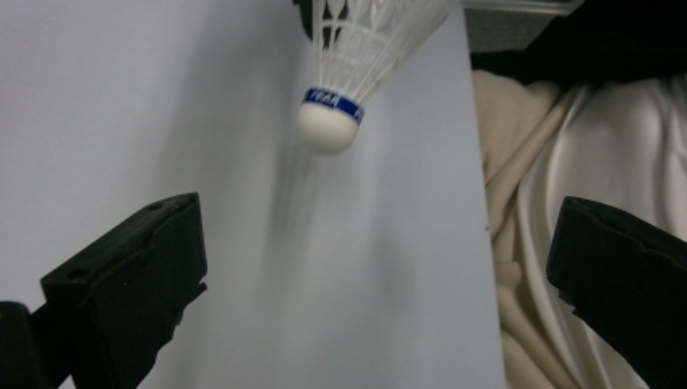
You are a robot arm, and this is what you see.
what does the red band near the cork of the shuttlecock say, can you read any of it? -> The band is blue, not red, and only part of its white lettering is visible.
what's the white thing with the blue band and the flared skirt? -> a badminton shuttlecock
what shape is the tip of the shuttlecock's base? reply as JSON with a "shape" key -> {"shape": "rounded dome"}
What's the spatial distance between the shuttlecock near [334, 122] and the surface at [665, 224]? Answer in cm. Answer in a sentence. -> The direct distance between the shuttlecock near [334, 122] and the surface at [665, 224] works out to 20.4 centimetres.
